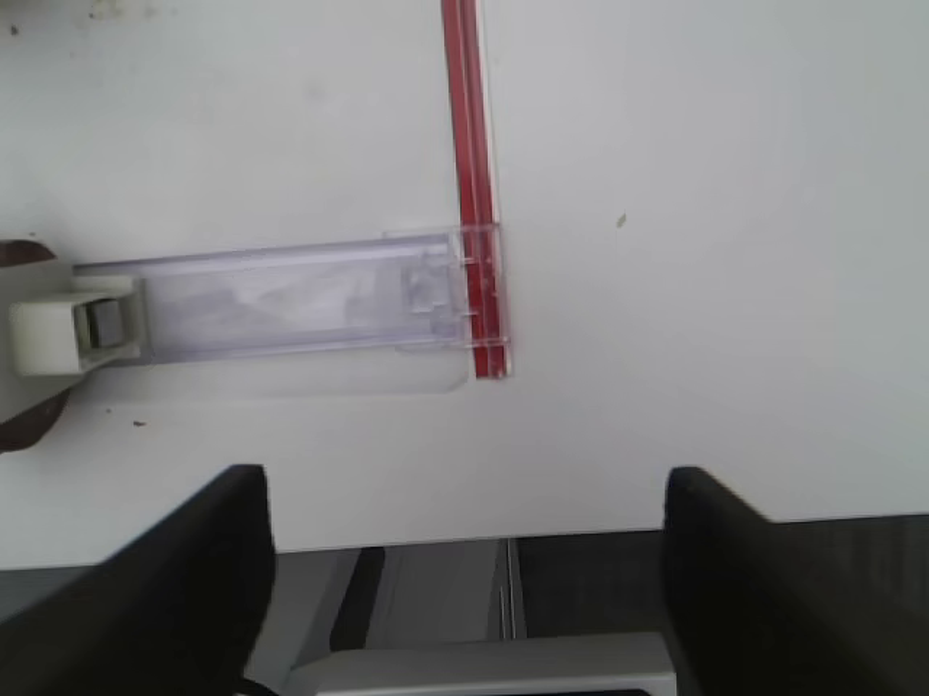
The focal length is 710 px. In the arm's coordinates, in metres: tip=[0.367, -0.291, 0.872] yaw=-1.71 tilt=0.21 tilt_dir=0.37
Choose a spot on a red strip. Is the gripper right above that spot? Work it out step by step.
Red strip: pixel (485, 296)
Going straight down, the gripper lands at: (501, 362)
Error right in the image ≈ -0.005 m
Error up in the image ≈ 0.022 m
Image right, in the arm's axes = (cos(yaw), sin(yaw)) = (cos(-1.71), sin(-1.71)) = (-0.139, -0.990)
Image up, in the arm's axes = (-sin(yaw), cos(yaw)) = (0.990, -0.139)
Move = error right * image right + error up * image up = -0.005 * (-0.139, -0.990) + 0.022 * (0.990, -0.139) = (0.022, 0.002) m
New position = tip + move = (0.367, -0.291) + (0.022, 0.002) = (0.389, -0.289) m
Distance to move = sqrt(0.022^2 + 0.002^2) = 0.022 m
Lined up (within 0.02 m)? 0.022 >= 0.02, so no
